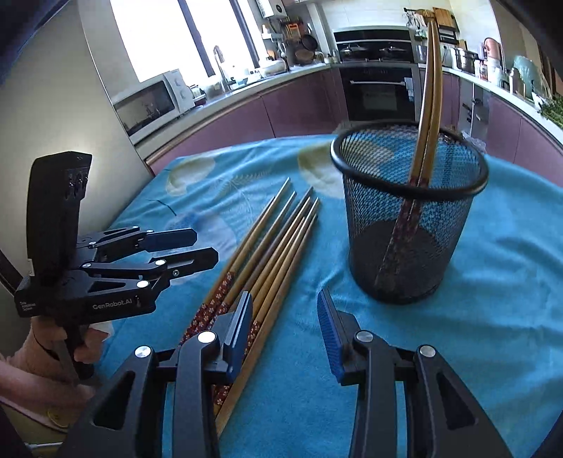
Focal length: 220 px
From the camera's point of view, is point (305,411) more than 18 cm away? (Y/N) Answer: N
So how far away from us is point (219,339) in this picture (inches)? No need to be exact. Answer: 3 in
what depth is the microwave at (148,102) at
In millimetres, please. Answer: 641 mm
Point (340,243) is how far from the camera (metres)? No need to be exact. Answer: 0.19 m
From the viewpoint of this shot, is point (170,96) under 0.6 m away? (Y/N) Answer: N
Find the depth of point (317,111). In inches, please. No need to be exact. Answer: 63 in
